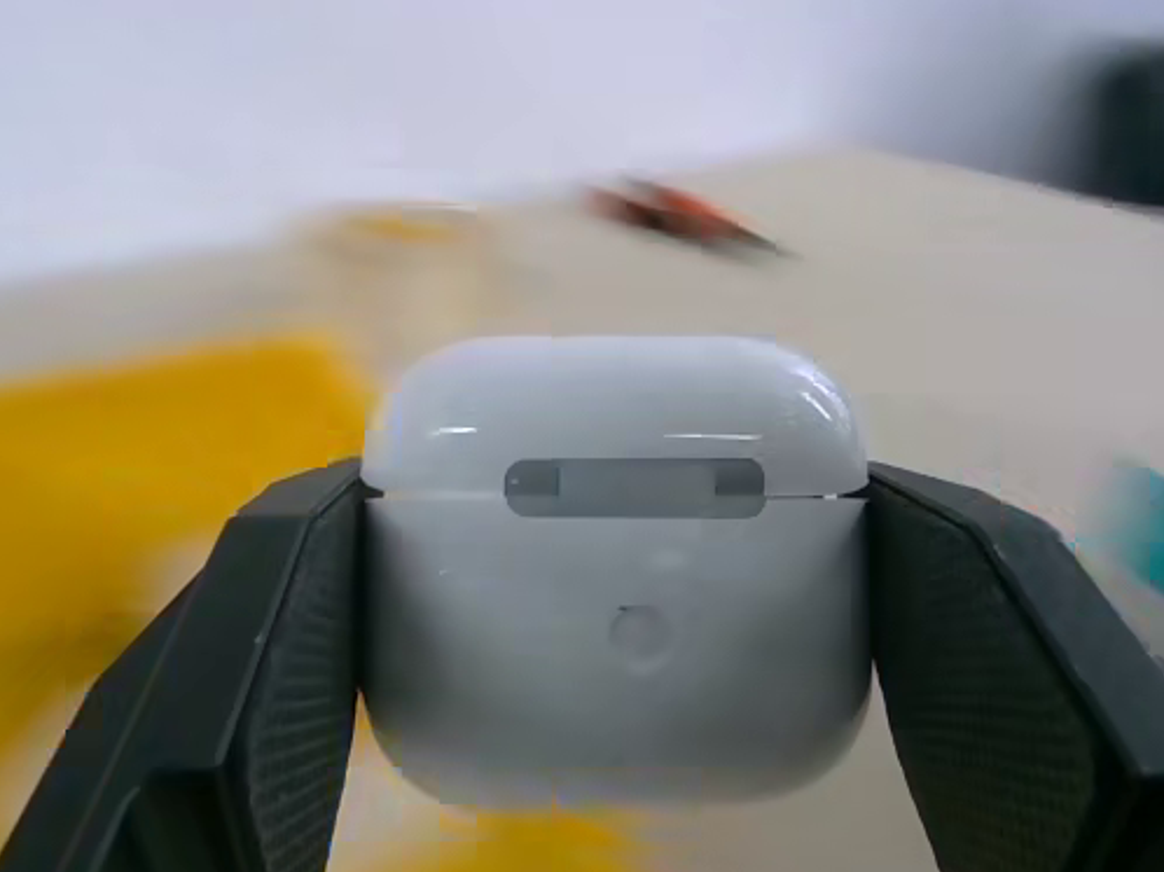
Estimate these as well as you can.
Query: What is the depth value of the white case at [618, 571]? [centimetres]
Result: 8.7 centimetres
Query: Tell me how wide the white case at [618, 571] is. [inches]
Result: 1.9 inches
